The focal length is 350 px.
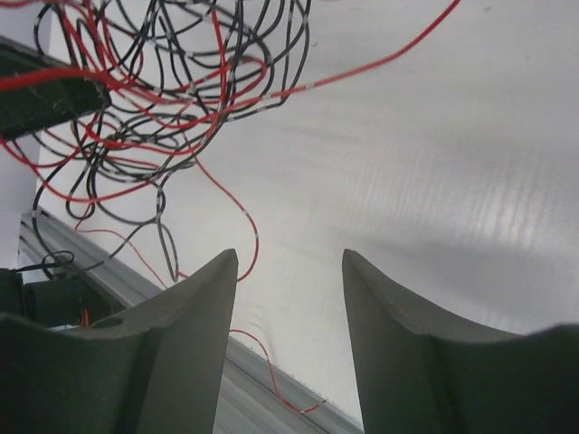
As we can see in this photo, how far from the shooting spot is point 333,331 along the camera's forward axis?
251 mm

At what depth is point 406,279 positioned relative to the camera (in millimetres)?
220

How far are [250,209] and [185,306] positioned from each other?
219 mm

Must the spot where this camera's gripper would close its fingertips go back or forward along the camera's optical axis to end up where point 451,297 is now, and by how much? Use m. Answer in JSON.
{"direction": "forward", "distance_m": 0.054}

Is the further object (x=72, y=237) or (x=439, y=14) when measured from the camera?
(x=72, y=237)

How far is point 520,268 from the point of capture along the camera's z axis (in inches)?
7.21

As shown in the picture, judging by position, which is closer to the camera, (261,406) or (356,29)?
(356,29)

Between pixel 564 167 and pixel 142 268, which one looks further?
pixel 142 268

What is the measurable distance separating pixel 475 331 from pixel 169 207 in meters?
0.351

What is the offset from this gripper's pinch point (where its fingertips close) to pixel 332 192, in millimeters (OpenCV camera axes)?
(30, -36, 105)

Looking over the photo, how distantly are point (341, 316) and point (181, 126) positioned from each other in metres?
0.241

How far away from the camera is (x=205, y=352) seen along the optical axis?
0.097 metres

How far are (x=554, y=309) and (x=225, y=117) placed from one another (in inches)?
10.96

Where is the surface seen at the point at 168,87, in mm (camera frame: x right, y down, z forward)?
(-135, -143, 383)

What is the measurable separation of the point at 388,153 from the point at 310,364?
0.163 m

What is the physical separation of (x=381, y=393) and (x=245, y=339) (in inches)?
9.19

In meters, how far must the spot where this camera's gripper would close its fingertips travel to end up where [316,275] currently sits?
0.116

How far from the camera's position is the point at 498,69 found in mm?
193

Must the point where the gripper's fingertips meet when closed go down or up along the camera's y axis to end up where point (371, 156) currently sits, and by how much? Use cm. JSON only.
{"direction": "up", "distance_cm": 5.9}

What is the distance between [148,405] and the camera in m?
0.064

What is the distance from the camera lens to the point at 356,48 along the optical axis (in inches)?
9.73

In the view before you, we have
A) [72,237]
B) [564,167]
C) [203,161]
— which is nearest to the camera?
[564,167]

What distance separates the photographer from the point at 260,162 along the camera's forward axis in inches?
11.76

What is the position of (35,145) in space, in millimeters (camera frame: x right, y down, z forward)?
(-480, -135, 649)

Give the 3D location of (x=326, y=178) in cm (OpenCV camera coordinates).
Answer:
(2.4, -2.9, 25.8)

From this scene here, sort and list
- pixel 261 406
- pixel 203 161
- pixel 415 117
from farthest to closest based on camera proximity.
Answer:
pixel 203 161
pixel 261 406
pixel 415 117

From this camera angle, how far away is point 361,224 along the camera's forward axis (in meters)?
0.240
